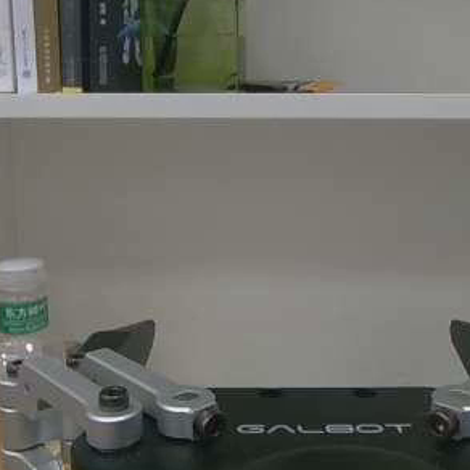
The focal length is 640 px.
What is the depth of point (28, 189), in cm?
73.7
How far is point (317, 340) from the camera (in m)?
0.745
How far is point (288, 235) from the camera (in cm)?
73.0
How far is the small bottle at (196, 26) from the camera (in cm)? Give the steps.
Real size ≈ 9.4 cm
Edges: (140, 26), (243, 26)
Size in pixels = 243 - 140 = 103 px
Depth = focal length × real size / size in pixels = 640 × 9.4 / 103 = 58.4 cm
